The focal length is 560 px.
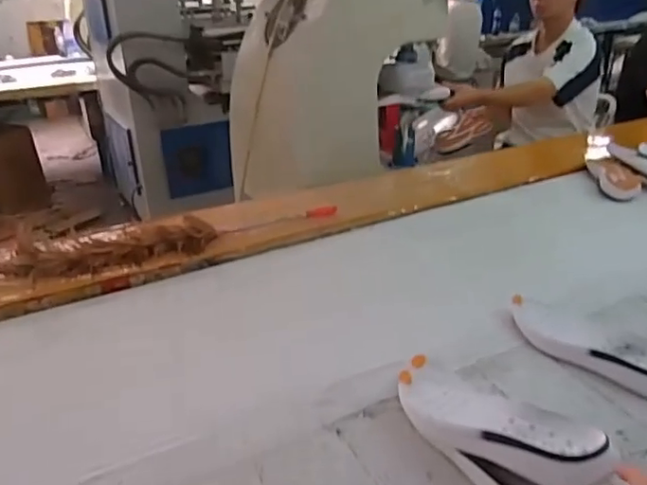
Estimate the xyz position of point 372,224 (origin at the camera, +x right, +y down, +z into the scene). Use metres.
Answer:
(0.114, -0.043, 1.311)

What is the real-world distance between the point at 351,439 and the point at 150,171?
82.89 inches

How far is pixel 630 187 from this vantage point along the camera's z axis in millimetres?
1346

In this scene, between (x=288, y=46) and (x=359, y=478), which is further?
(x=288, y=46)

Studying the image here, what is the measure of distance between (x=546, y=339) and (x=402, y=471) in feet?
1.15

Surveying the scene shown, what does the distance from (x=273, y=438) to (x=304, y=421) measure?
0.169ft

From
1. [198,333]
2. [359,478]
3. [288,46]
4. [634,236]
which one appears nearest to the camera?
[359,478]

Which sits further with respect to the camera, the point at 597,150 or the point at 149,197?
the point at 149,197

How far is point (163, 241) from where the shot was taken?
1189mm

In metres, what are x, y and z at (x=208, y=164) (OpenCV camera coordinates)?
(-0.540, -0.368, 2.632)

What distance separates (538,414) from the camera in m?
0.71

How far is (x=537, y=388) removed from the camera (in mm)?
833

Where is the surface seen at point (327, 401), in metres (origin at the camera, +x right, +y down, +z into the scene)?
(0.005, 0.232, 0.821)

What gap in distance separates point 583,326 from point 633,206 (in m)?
0.51

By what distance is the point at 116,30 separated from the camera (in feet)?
7.83

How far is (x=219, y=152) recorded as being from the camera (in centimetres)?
262.1

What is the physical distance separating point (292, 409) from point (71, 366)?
1.333 ft

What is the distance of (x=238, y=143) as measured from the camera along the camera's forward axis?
1767 mm

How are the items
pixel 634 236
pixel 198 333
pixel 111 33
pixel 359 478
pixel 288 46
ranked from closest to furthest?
1. pixel 359 478
2. pixel 198 333
3. pixel 634 236
4. pixel 288 46
5. pixel 111 33

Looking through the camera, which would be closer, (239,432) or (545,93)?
(239,432)

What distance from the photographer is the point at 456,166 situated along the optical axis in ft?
5.22

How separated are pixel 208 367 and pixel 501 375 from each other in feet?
1.53

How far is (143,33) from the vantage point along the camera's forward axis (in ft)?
7.67
